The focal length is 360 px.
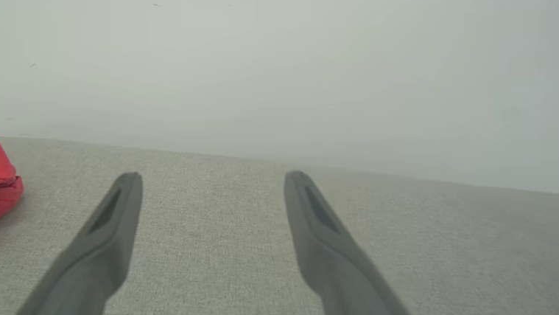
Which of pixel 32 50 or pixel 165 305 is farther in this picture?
pixel 32 50

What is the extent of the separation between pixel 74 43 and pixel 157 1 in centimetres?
16.2

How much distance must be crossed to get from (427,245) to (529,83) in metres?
0.49

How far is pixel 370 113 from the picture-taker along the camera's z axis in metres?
0.69

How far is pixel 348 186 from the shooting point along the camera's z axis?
45.8 centimetres

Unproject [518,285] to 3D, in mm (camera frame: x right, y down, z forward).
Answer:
(211, 114, 343)

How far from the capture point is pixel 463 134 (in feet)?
2.40

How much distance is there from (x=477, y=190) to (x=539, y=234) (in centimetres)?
9.6

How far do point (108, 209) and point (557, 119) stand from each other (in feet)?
2.85

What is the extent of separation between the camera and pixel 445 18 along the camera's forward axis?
2.040 ft

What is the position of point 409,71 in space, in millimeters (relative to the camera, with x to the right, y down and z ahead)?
(222, -150, 657)

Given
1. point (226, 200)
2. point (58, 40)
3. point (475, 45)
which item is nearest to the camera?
point (226, 200)

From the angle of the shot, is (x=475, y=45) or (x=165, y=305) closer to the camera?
(x=165, y=305)

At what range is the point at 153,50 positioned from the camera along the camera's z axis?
22.98 inches

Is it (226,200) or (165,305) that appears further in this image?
(226,200)

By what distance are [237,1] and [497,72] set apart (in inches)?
18.54

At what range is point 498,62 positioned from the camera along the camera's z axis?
0.67 meters

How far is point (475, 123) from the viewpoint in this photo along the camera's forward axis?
0.72 metres

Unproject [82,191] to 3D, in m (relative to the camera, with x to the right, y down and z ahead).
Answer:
(-0.201, 0.035, 0.345)

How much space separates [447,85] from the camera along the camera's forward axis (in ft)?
2.23

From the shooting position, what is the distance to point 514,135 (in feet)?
2.44

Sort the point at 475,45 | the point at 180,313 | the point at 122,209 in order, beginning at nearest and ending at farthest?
the point at 122,209 < the point at 180,313 < the point at 475,45

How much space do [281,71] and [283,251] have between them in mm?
385
